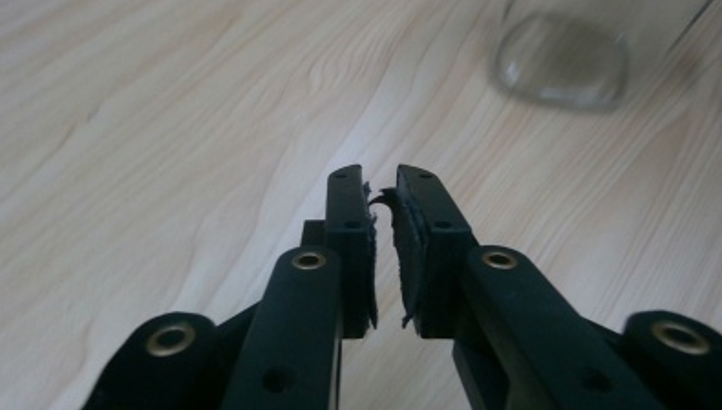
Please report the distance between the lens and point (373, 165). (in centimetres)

From where the picture was taken, point (373, 165) is about 18.4 cm away.

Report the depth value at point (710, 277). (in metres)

Along the camera's viewing axis, point (710, 277) is 0.154 m out.

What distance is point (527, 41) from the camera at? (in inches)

The distance between the lens and point (527, 41) is 8.7 in.

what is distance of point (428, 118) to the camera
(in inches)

Point (428, 118) is at a depth of 7.8 in.

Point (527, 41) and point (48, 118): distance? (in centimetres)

Measured point to point, point (527, 41) and point (48, 118) are 26.2 cm apart.

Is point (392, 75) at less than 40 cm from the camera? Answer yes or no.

yes

